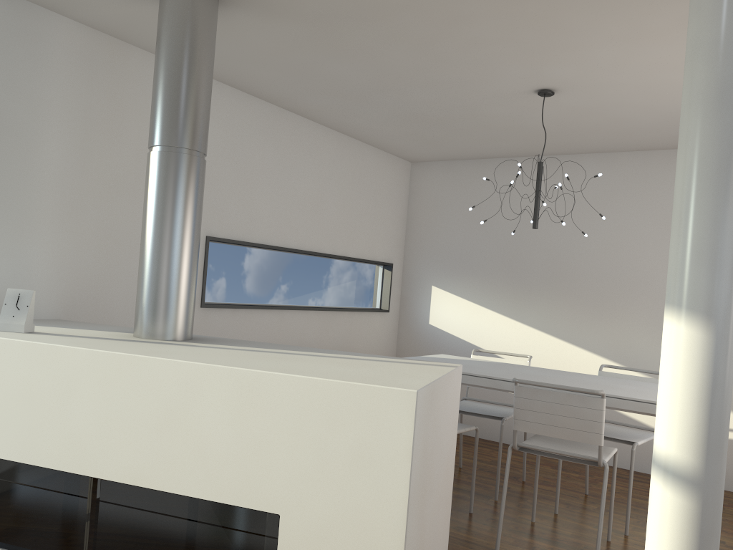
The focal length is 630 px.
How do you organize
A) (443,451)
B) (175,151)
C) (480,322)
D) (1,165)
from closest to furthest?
(443,451) → (175,151) → (1,165) → (480,322)

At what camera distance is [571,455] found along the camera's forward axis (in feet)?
8.85

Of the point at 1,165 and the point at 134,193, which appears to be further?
the point at 134,193

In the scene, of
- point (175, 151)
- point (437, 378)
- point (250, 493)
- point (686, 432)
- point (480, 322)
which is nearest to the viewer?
point (686, 432)

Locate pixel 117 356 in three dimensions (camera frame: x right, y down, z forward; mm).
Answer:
(-754, 196, 1922)

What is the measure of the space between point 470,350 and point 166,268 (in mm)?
3157

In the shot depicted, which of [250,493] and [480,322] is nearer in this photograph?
[250,493]

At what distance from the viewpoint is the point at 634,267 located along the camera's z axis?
439 cm

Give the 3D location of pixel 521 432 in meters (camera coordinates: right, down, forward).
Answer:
(1.17, 1.06, 4.78)

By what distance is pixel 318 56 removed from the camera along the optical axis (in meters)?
3.07

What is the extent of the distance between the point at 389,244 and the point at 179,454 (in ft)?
11.7

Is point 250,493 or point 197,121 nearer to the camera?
point 250,493

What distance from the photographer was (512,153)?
15.7 ft

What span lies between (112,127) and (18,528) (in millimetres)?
1860

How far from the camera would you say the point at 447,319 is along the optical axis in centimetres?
517

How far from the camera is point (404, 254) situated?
541 centimetres

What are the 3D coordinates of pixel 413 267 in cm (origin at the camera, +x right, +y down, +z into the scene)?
(40, -20, 536)

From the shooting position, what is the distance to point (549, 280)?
472 cm

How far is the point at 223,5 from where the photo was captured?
2.58 metres

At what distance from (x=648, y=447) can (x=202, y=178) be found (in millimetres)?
3472

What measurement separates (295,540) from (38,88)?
224 centimetres

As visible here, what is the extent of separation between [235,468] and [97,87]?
209cm

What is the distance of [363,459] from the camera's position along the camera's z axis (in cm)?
168
